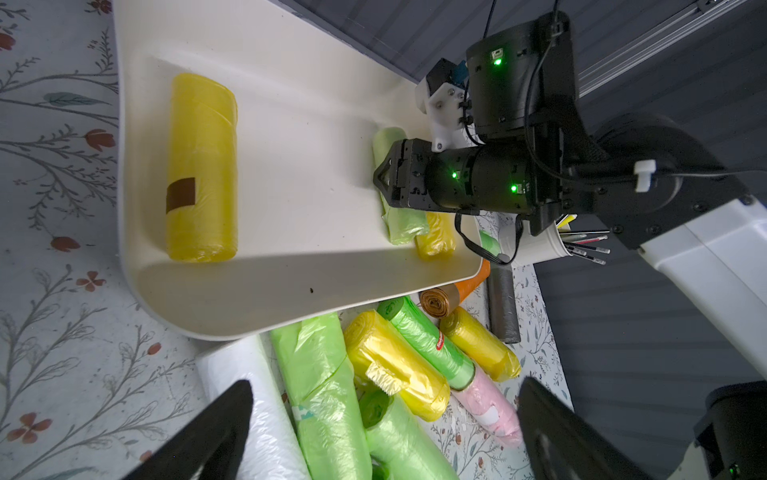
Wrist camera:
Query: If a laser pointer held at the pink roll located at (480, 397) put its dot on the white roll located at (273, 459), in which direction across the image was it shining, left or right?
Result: left
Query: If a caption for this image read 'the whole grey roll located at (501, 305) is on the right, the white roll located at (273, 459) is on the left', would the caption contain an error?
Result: no
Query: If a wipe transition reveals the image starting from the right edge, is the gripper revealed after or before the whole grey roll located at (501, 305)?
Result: after
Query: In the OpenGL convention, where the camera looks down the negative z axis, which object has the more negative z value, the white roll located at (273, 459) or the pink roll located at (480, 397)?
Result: the pink roll
